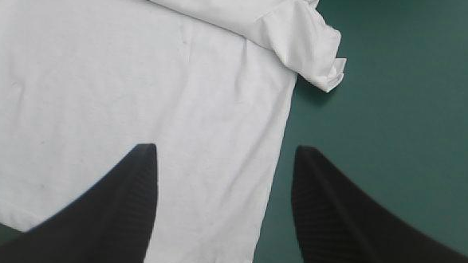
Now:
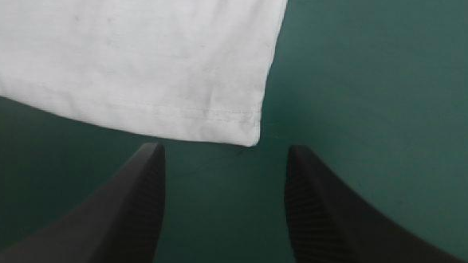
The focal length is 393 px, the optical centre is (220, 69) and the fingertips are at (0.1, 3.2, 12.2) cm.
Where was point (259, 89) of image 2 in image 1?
[249, 259]
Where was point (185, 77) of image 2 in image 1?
[198, 246]
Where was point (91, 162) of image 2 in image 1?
out of view
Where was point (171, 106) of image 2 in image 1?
out of view
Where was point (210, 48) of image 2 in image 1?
[217, 225]
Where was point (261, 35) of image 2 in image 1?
[251, 219]
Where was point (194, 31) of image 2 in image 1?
[207, 212]
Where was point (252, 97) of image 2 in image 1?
out of view
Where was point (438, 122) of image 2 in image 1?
out of view
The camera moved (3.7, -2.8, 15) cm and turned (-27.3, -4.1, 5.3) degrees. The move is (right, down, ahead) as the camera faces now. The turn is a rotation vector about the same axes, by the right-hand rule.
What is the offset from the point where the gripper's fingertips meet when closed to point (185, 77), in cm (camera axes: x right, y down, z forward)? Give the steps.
In image 1: (198, 246)
Lens distortion: small
Corrected for the turn = (198, 246) rotated by (27.3, 4.1, -5.3) degrees = (234, 48)
Shift in x = 234 - 185 = 49 px
Pixels from centre = 234 - 220 = 14 px
Depth = (focal length * move right - pixels from centre * move ahead) / shift = (393 * 3.7 - 14 * 15) / 49 = (1454.1 - 210) / 49 = 1244.1 / 49 = 25.4 cm
Right of the camera = (x - centre x) * depth / focal length = (185 - 220) * 25.4 / 393 = -2.3 cm
Down from the camera = (y - centre y) * depth / focal length = (77 - 69) * 25.4 / 393 = 0.5 cm
Offset = (right, down, depth) - fingertips = (-2.3, 0.5, 25.4) - (0.1, 3.2, 12.2) = (-2.4, -2.7, 13.2) cm
If I closed now, would that point be between the fingertips? no
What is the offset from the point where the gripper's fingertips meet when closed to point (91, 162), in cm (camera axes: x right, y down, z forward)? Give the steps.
In image 1: out of view, so can't triangulate
Depth ~ 26.4 cm
Right of the camera = (x - centre x) * depth / focal length = (91 - 220) * 26.4 / 393 = -8.7 cm
Down from the camera = (y - centre y) * depth / focal length = (162 - 69) * 26.4 / 393 = 6.2 cm
Offset = (right, down, depth) - fingertips = (-8.7, 6.2, 26.4) - (0.1, 3.2, 12.2) = (-8.8, 3.0, 14.2) cm
If I closed now, would that point be between the fingertips? no
